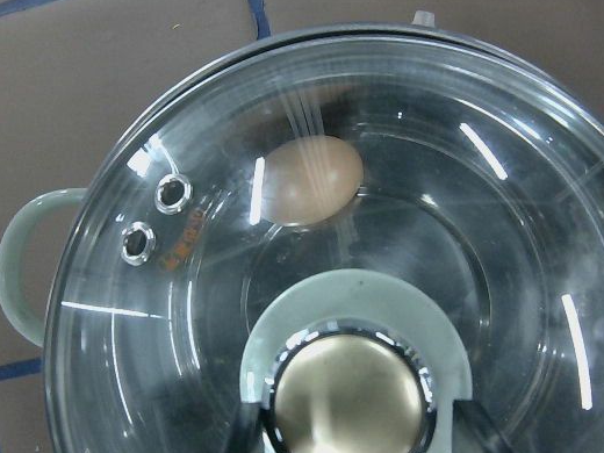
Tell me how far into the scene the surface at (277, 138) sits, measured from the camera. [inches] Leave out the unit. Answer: 9.8
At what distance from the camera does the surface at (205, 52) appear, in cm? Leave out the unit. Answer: 34.5
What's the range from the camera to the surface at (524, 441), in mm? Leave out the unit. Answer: 250
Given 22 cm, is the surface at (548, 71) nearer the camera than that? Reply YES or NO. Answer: NO
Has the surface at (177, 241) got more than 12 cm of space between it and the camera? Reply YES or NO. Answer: YES
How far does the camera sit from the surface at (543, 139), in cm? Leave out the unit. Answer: 20.4
